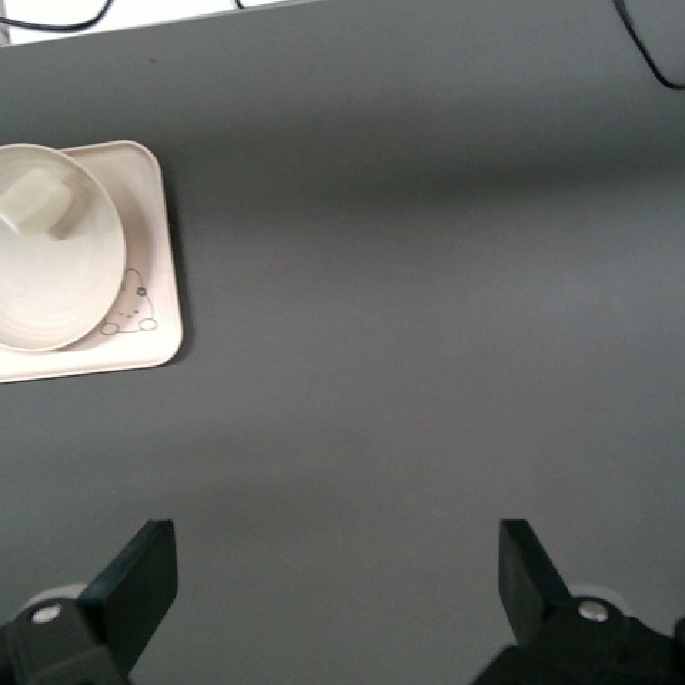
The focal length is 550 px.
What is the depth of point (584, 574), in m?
0.548
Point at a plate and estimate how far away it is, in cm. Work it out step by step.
Pixel: (32, 293)
Endpoints: (28, 144), (28, 350)
Size in the image = 350 - 144 = 206 px
Actual size ≈ 20.6 cm
Depth = focal length * actual size / size in the image = 550 * 20.6 / 206 = 55.0 cm
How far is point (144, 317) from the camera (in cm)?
55.7
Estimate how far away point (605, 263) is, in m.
0.517
